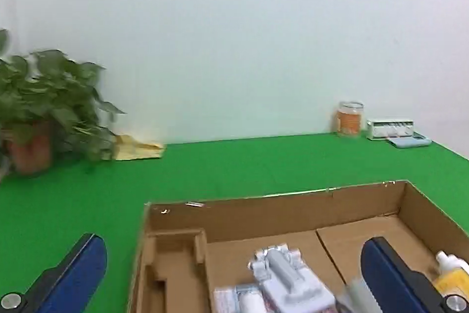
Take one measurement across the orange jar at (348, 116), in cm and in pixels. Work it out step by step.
Actual size: about 10.4 cm
Edges: (347, 136), (349, 101)
Apparent size = sqrt((349 - 347)^2 + (136 - 101)^2) = 35 px
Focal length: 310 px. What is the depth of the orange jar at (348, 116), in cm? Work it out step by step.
Distance = focal length * actual size / apparent size = 310 * 10.4 / 35 = 92.1 cm
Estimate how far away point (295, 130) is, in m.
0.912
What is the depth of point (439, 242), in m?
0.357
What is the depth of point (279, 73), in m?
0.846
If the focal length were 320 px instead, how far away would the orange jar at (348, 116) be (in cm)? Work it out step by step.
Distance = focal length * actual size / apparent size = 320 * 10.4 / 35 = 95.1 cm
